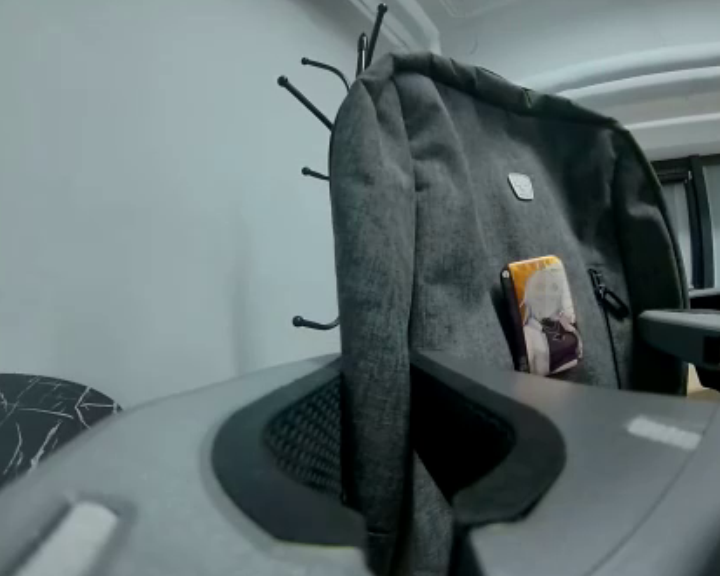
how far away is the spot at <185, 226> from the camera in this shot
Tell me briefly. That's 88.9 cm.
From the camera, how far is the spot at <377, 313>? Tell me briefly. It's 9.7 cm away.
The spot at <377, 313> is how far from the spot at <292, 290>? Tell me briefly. Estimated: 121.2 cm.
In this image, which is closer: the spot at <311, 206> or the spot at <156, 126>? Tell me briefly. The nearer one is the spot at <156, 126>.
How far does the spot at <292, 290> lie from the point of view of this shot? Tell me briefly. 126.3 cm.
